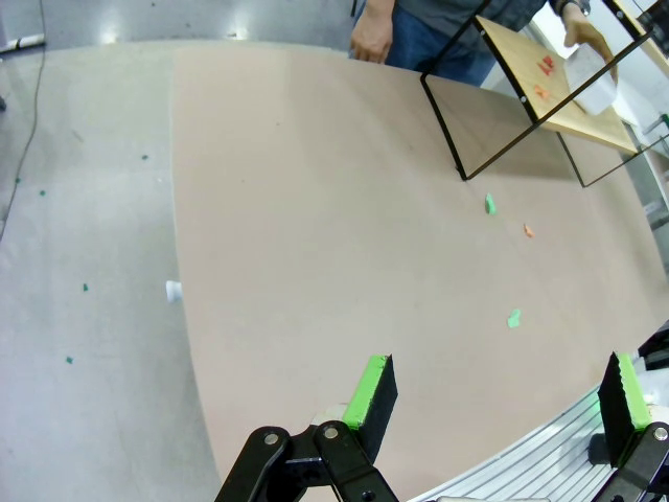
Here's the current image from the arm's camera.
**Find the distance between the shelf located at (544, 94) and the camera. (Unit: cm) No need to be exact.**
~47 centimetres.

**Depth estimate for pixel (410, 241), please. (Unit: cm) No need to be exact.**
~51 centimetres.

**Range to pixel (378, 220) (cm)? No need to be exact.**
~50 centimetres.

